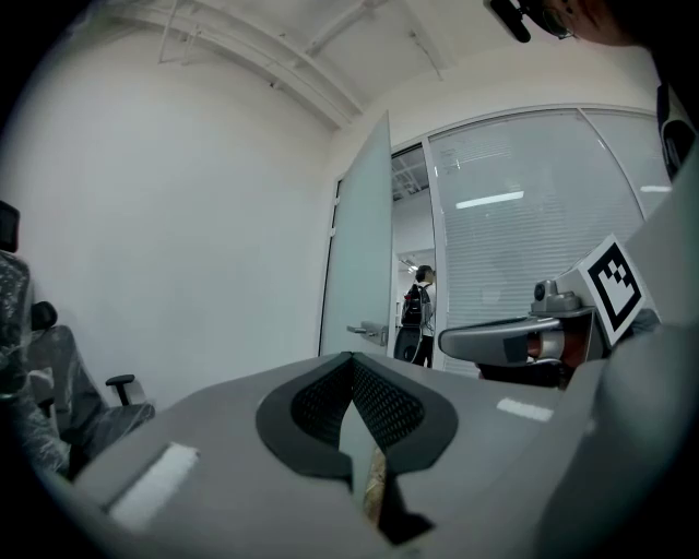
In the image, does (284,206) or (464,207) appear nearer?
(464,207)

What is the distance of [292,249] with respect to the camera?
4.230ft

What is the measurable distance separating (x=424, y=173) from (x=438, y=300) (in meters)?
0.840

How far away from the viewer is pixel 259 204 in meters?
1.108

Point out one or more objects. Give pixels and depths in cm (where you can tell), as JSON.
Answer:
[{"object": "door", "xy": [366, 252], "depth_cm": 76.3}, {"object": "backpack", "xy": [416, 311]}]

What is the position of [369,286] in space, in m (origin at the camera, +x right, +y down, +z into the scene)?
(0.083, 0.039, 0.683)

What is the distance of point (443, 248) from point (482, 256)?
0.631 ft

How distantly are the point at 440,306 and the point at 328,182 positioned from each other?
1516 millimetres

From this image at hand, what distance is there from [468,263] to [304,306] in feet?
3.854

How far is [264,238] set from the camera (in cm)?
113.1

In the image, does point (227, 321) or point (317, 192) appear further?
point (317, 192)

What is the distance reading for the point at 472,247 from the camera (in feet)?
2.258

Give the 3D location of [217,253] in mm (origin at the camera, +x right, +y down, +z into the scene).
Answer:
(-854, -151, 898)

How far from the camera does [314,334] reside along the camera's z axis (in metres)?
1.319

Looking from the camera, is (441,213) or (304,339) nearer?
(441,213)

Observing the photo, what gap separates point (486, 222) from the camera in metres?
0.654

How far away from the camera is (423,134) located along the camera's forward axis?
920 mm

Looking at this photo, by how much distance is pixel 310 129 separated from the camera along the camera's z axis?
1502 mm
